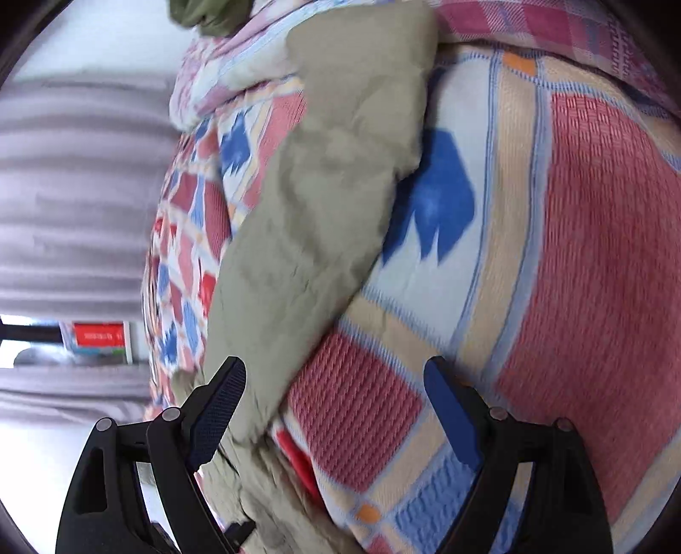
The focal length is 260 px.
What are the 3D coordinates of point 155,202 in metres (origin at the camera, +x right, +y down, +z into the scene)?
(-0.731, -0.367, 0.850)

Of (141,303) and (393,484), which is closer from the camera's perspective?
(393,484)

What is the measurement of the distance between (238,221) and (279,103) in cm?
15.4

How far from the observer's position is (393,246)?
0.473 feet

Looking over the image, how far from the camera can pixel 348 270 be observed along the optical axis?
160 millimetres

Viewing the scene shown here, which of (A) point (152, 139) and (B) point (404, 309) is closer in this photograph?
(B) point (404, 309)

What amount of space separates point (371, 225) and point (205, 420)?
0.13 meters

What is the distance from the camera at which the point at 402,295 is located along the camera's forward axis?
0.455 feet

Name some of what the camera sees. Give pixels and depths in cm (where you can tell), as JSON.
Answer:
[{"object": "khaki sleeve", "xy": [323, 204], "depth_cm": 17.2}, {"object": "quilt", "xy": [596, 255]}]

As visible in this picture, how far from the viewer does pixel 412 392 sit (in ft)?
0.42

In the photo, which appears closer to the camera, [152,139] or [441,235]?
[441,235]

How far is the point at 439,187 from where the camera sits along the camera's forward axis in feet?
0.38

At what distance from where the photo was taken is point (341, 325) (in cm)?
16.6

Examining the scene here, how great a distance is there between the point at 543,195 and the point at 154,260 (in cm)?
104.5

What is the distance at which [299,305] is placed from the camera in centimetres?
17.5

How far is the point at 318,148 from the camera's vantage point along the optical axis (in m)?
0.18

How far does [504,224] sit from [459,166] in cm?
3.8

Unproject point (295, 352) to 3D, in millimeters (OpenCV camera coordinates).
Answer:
(-26, 42, 176)
